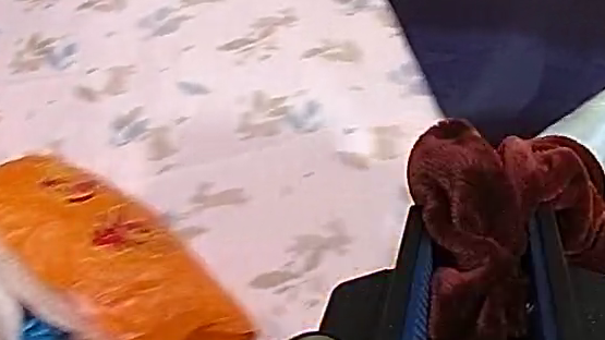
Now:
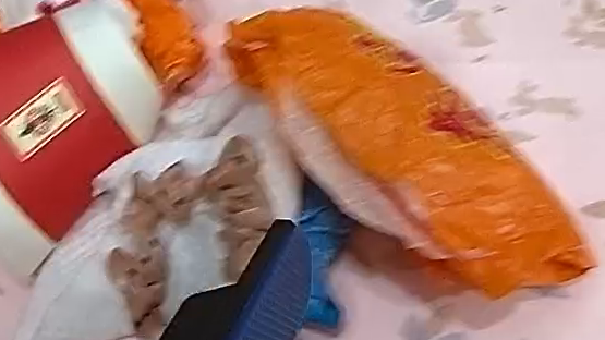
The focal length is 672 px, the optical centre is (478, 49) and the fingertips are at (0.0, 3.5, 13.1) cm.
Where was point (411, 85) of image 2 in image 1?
[83, 211]
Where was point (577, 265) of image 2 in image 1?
[233, 333]
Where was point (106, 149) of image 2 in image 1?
out of view
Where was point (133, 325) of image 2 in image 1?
out of view
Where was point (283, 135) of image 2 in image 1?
out of view
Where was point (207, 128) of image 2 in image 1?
out of view
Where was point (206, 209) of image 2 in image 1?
out of view
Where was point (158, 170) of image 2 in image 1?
out of view
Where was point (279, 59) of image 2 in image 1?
out of view
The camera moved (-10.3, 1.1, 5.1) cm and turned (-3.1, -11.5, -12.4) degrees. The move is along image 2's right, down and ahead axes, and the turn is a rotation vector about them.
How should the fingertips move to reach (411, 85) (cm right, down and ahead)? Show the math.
Same point in image 1: (83, 211)
Lens distortion: too large to triangulate
Estimated depth ≈ 22.1 cm
Right of the camera = (x − centre x) × depth / focal length = (411 − 478) × 22.1 / 672 = -2.2 cm
Down from the camera = (y − centre y) × depth / focal length = (85 − 49) × 22.1 / 672 = 1.2 cm
From the fingertips = (right, down, depth) − fingertips = (-2.2, 1.2, 22.1) − (0.0, 3.5, 13.1) = (-2.2, -2.3, 9.0) cm
Is that point where the fingertips would close? no
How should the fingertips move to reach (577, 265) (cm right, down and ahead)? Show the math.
Same point in image 1: (233, 333)
Lens distortion: too large to triangulate
Estimated depth ≈ 21.2 cm
Right of the camera ≈ 3.3 cm
Down from the camera ≈ 7.1 cm
From the fingertips = (right, down, depth) − fingertips = (3.3, 7.1, 21.2) − (0.0, 3.5, 13.1) = (3.3, 3.6, 8.1) cm
Is that point where the fingertips would close? no
